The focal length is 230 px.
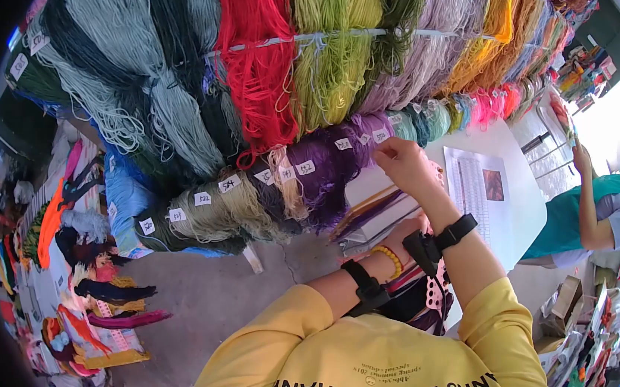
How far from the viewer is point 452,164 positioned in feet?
1.479

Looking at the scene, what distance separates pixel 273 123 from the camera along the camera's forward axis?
10.88 inches

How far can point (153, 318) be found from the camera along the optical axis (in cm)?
75.5

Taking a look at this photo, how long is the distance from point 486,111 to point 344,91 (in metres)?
0.489

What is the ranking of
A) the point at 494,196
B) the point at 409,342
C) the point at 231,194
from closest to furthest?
the point at 409,342, the point at 231,194, the point at 494,196

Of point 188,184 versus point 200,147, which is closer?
point 200,147

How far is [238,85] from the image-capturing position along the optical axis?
20.7cm

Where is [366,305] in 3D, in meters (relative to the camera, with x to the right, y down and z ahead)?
(0.088, 0.180, 0.330)

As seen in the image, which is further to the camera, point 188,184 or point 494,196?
point 494,196

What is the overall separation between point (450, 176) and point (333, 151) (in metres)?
0.289

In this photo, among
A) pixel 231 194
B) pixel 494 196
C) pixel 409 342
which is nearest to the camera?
pixel 409 342

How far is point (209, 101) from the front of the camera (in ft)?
0.701

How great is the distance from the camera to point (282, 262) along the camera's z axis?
1295 millimetres

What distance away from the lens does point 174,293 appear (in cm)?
116.1

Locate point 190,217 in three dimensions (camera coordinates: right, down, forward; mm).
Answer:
(-175, 34, 302)

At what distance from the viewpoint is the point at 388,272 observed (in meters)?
0.317

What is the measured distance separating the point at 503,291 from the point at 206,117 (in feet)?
1.393

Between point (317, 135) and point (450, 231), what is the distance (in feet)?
0.806

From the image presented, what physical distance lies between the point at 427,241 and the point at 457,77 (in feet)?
1.081

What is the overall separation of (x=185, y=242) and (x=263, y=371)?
0.242 metres

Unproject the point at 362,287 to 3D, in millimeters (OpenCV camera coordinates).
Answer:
(72, 133, 297)

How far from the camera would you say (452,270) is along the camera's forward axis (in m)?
0.266

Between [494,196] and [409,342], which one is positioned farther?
[494,196]
